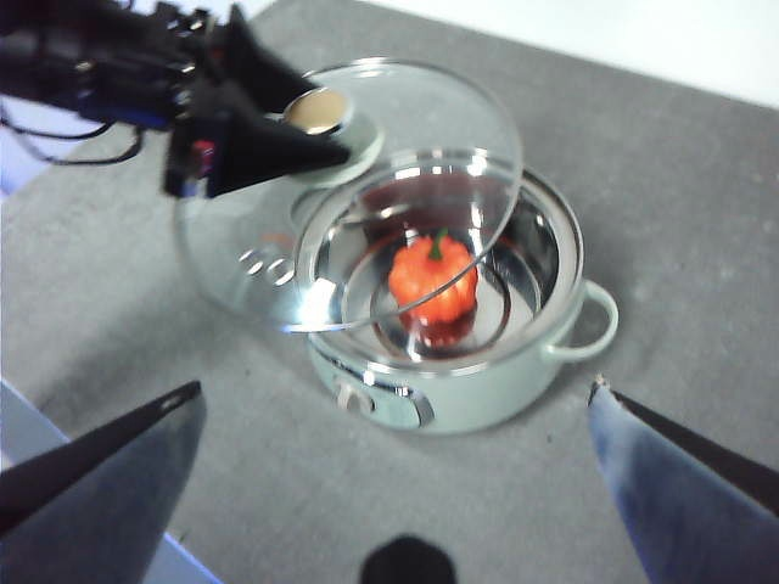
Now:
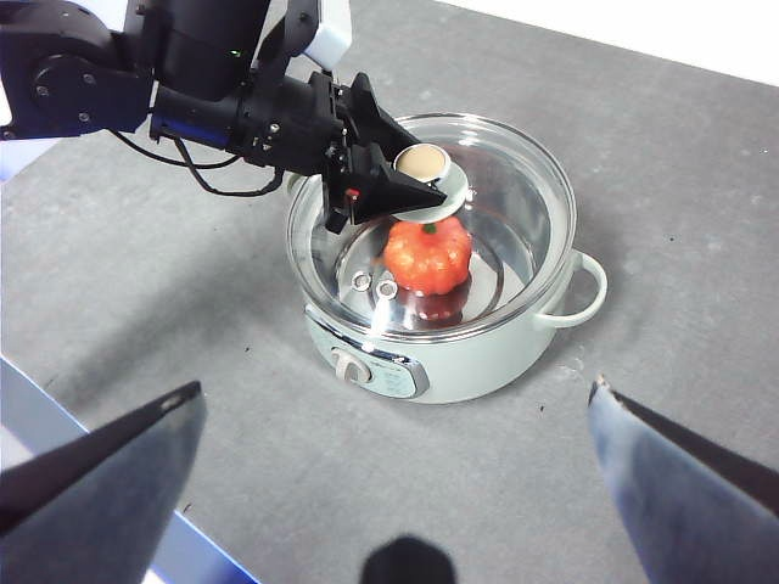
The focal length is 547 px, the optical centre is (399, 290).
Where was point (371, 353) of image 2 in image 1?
[374, 384]
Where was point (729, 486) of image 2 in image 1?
on the gripper
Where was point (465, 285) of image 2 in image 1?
[471, 314]
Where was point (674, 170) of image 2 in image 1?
[684, 195]
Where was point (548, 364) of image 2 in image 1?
[557, 394]
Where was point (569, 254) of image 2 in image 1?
[578, 284]
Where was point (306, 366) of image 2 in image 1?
[307, 392]
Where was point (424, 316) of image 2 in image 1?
[428, 346]
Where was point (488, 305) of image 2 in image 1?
[495, 335]
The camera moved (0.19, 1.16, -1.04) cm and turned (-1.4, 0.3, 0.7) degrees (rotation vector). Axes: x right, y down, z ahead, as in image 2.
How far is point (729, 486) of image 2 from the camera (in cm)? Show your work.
Same point in image 1: it moves with the camera, so can't triangulate
Estimated depth ≈ 8.6 cm
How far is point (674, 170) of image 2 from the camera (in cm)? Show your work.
Same point in image 1: (684, 195)
Lens distortion: small
With the camera's turn undone = (684, 195) rotated by (1.4, -0.3, -0.7) degrees = (680, 178)
Disparity in y = 178 - 170 = 8 px, too small to triangulate
Estimated depth ≈ 63.8 cm
